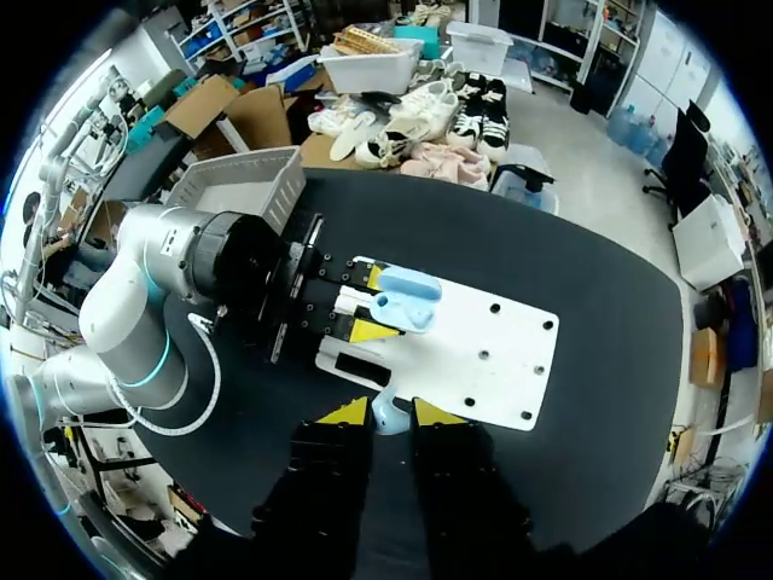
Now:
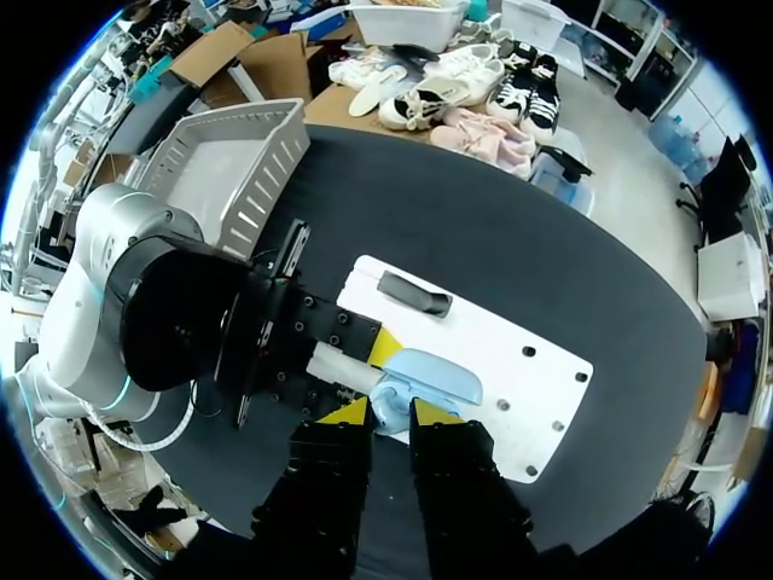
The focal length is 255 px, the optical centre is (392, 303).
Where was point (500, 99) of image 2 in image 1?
[457, 129]
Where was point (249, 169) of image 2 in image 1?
[267, 198]
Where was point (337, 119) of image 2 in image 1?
[322, 163]
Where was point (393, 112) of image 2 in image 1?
[367, 154]
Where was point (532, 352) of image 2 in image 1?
[497, 308]
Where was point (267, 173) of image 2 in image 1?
[278, 204]
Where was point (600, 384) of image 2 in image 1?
[569, 330]
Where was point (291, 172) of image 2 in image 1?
[294, 204]
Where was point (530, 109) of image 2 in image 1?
[483, 132]
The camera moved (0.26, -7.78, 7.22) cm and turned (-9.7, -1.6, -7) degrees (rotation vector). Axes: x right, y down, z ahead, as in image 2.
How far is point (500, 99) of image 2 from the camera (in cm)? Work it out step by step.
In image 1: (457, 129)
Lens distortion: too large to triangulate
Depth by eye ~ 48.4 cm
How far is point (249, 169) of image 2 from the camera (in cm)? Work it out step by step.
In image 1: (267, 198)
Lens distortion: too large to triangulate
Depth by eye ~ 20.8 cm
